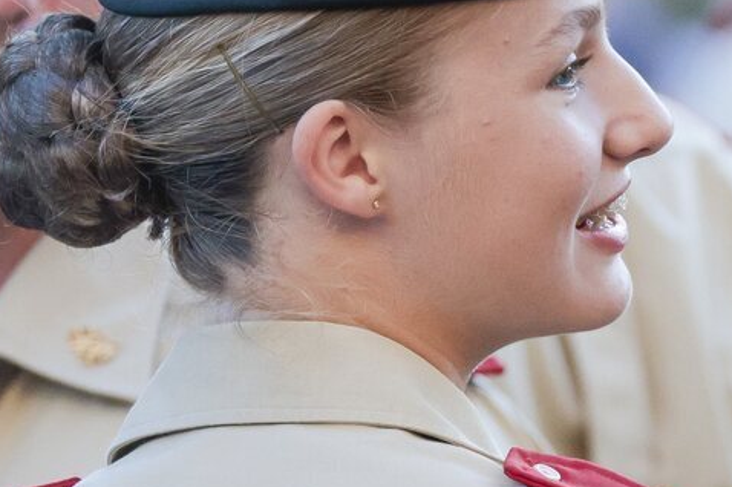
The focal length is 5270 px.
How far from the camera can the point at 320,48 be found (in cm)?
513

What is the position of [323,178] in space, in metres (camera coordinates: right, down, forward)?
(-0.04, -0.06, 5.16)

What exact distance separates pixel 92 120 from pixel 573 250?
51 cm

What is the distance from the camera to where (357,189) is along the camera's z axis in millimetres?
5179

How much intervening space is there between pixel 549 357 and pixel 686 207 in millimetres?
519

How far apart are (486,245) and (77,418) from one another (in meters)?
1.90

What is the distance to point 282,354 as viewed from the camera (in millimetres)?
5158

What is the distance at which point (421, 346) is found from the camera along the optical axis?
5299 millimetres

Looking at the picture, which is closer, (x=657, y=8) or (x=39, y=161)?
(x=39, y=161)

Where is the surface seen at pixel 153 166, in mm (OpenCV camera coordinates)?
(-217, -79, 5397)

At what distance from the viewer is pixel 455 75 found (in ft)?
17.0

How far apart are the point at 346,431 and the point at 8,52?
81 centimetres

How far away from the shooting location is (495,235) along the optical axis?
17.2ft

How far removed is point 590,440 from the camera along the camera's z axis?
320 inches

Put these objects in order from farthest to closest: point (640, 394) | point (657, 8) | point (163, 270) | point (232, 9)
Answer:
point (657, 8), point (640, 394), point (163, 270), point (232, 9)

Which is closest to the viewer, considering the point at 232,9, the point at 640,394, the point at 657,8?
the point at 232,9

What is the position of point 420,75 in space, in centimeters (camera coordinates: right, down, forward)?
(5, -16, 517)

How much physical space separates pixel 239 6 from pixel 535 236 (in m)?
0.38

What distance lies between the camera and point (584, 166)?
17.2 ft

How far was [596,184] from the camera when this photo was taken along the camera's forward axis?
17.5 feet

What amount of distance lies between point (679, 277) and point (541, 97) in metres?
3.14

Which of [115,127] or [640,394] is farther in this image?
[640,394]
